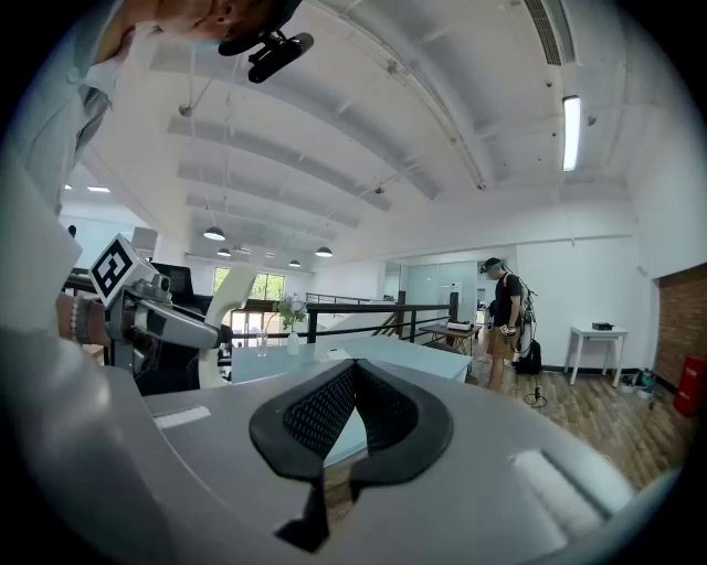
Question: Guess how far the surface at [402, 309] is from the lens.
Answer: 187 centimetres

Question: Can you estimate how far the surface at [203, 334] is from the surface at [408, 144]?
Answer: 345 centimetres

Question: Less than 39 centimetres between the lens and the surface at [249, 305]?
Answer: no

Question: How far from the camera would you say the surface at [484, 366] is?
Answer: 220 centimetres

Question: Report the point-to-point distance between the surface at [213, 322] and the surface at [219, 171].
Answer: 498 centimetres

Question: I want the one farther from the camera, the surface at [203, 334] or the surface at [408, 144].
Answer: the surface at [408, 144]

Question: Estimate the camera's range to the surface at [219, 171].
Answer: 296 centimetres

